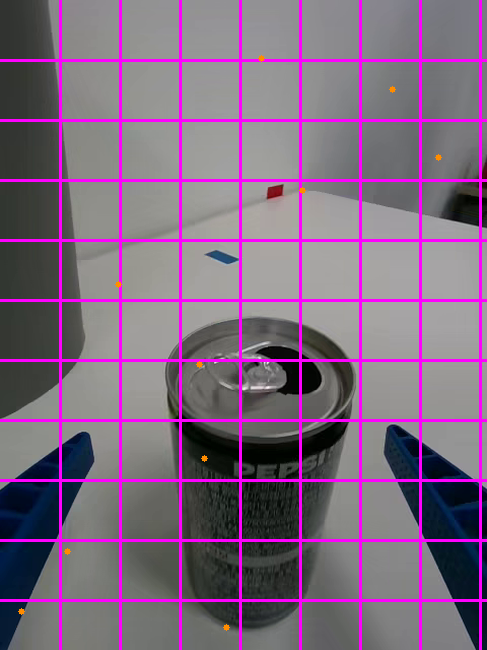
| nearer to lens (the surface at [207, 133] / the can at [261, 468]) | The can at [261, 468]. |
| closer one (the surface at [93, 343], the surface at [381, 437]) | The surface at [381, 437]. |
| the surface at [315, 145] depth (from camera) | 26.9 inches. |
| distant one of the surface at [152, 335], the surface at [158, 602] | The surface at [152, 335]. |
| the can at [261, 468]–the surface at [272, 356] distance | 1.4 inches. |
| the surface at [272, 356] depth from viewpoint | 4.7 inches. |
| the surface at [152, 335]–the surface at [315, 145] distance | 20.8 inches. |
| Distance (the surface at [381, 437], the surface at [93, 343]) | 8.3 inches. |
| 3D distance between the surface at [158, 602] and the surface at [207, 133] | 19.4 inches. |
